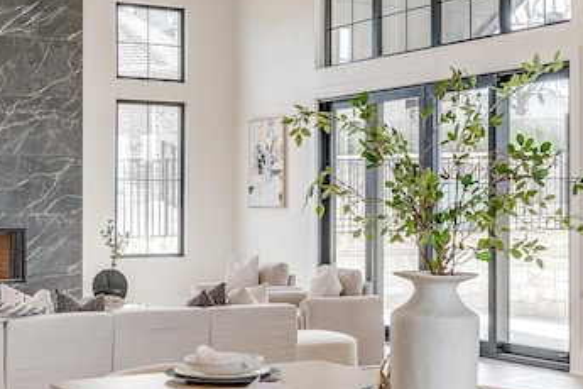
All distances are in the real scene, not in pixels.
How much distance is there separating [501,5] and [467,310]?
7162mm

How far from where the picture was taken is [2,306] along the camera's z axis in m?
5.92

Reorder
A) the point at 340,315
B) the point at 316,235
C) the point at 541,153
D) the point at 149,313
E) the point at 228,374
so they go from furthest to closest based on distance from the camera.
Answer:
1. the point at 316,235
2. the point at 340,315
3. the point at 149,313
4. the point at 228,374
5. the point at 541,153

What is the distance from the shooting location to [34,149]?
35.4 feet

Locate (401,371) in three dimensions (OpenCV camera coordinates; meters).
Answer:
(0.20, 0.33, 1.99)

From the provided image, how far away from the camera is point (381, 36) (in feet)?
33.4

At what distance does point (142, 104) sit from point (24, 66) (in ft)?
5.14

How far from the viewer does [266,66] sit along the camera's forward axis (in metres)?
11.8

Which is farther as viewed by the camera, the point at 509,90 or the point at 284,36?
the point at 284,36

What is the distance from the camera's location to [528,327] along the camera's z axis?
854cm

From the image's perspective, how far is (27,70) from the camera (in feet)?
35.2

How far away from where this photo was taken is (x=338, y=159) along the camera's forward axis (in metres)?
10.7

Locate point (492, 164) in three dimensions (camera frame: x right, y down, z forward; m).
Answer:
(0.37, -0.05, 2.01)

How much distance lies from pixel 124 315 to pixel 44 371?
569mm

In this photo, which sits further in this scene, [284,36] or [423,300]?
[284,36]

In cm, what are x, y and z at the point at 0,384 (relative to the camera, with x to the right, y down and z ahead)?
(-162, 106, 585)

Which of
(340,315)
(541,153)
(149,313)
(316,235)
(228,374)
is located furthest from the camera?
(316,235)

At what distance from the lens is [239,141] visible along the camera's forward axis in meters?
12.2

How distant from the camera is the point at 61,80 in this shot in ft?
35.8

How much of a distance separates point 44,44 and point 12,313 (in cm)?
549

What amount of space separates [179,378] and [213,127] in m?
9.56

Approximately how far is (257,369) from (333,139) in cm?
813

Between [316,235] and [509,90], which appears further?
[316,235]
